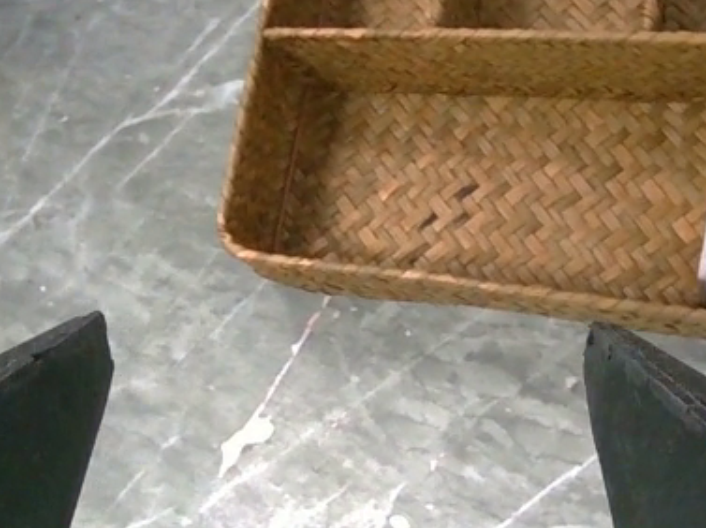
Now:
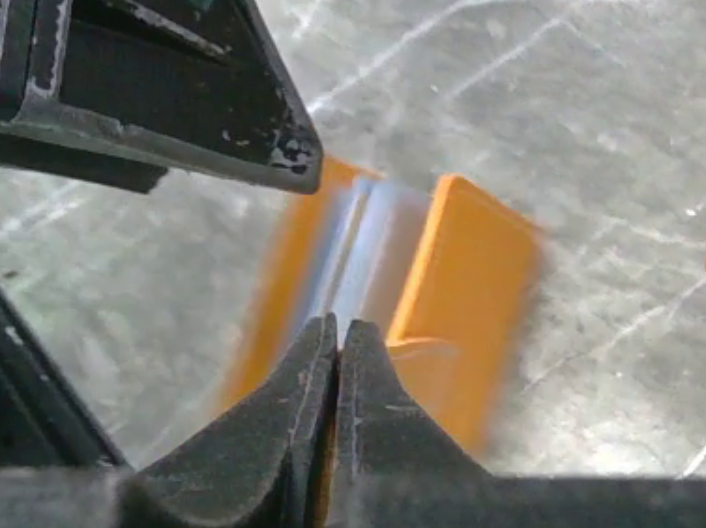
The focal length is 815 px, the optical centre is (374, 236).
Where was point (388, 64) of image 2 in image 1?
[81, 171]
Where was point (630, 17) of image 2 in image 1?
[219, 120]
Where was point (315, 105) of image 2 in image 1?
[39, 205]
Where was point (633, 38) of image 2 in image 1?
[221, 133]
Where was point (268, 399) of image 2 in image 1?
on the gripper
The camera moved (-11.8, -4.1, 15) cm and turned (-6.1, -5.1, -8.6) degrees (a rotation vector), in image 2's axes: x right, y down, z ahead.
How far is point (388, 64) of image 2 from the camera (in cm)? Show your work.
Same point in image 1: (81, 171)
Lens distortion: small
Without the rotation = (81, 171) rotated by (6.1, 5.1, 8.6) degrees = (175, 48)
Disparity in x = 175 - 388 = -213 px
Pixels from centre = 175 - 374 = -199 px
Depth = (focal length * move right - pixels from centre * move ahead) / disparity = (815 * (-11.8) - (-199) * 15) / (-213) = (-9617 - (-2985)) / (-213) = -6632 / (-213) = 31.1 cm
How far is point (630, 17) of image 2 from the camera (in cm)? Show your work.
Same point in image 1: (219, 120)
Lens distortion: small
Without the rotation = (219, 120) rotated by (6.1, 5.1, 8.6) degrees = (316, 15)
Disparity in x = 316 - 630 = -314 px
Pixels from centre = 316 - 374 = -58 px
Depth = (focal length * move right - pixels from centre * move ahead) / disparity = (815 * (-11.8) - (-58) * 15) / (-314) = (-9617 - (-870)) / (-314) = -8747 / (-314) = 27.9 cm
